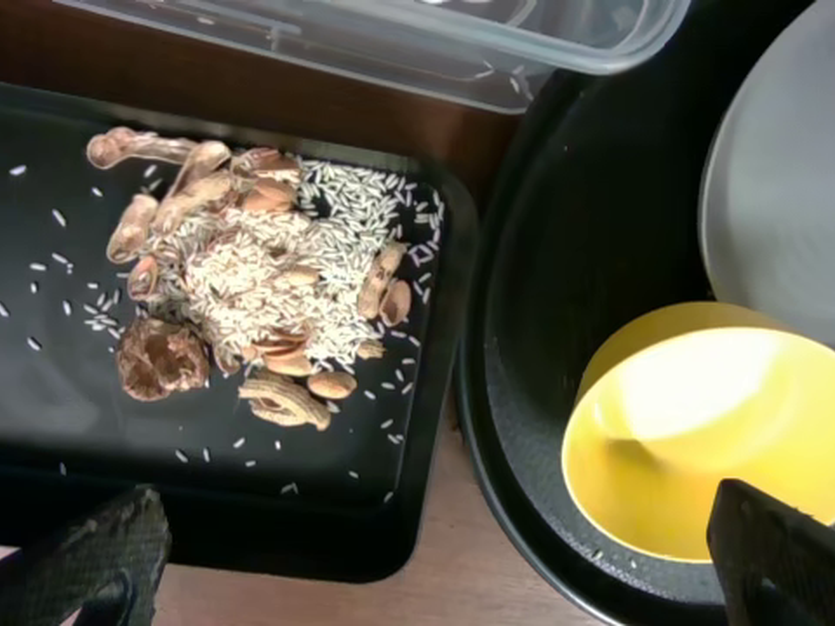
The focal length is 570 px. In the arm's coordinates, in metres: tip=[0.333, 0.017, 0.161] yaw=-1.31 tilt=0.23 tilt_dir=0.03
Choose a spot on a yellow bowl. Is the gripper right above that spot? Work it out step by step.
Yellow bowl: pixel (717, 399)
Where the gripper would land: (422, 302)
Offset right in the image ≈ 0.141 m
Offset up in the image ≈ -0.046 m
Image right, in the arm's axes = (cos(yaw), sin(yaw)) = (cos(-1.31), sin(-1.31)) = (0.258, -0.966)
Image up, in the arm's axes = (-sin(yaw), cos(yaw)) = (0.966, 0.258)
Move = offset right × image right + offset up × image up = 0.141 × (0.258, -0.966) + (-0.046) × (0.966, 0.258) = (-0.008, -0.148) m
Goal = tip + move = (0.333, 0.017) + (-0.008, -0.148) = (0.325, -0.131) m
Distance to move = √((-0.008)² + (-0.148)²) = 0.148 m
Lined up (within 0.02 m)? 0.148 ≥ 0.02, so no
